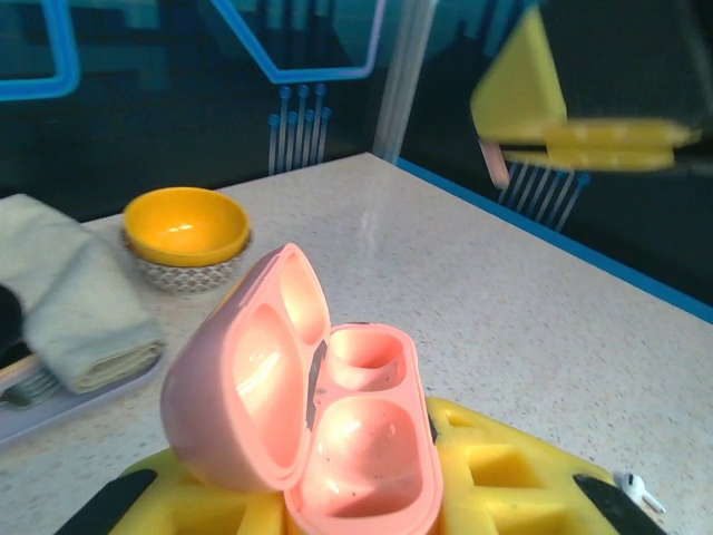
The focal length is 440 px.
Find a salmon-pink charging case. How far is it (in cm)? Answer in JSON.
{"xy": [295, 406], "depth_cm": 6.6}
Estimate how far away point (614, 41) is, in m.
0.12
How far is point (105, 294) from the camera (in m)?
0.36
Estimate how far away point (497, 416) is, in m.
0.38
